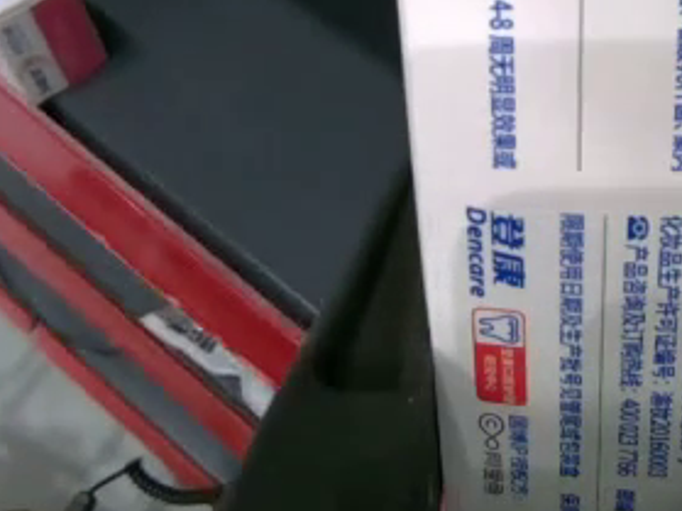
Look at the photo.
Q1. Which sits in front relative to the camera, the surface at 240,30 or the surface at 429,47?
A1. the surface at 429,47

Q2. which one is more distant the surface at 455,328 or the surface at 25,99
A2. the surface at 25,99

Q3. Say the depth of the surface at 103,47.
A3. 432 millimeters

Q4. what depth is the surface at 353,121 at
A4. 414 millimeters

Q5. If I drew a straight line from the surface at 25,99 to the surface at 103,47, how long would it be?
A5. 47 millimeters

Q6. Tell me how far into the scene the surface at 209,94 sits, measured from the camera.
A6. 420 millimeters

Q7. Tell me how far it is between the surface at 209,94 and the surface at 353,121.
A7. 73 millimeters

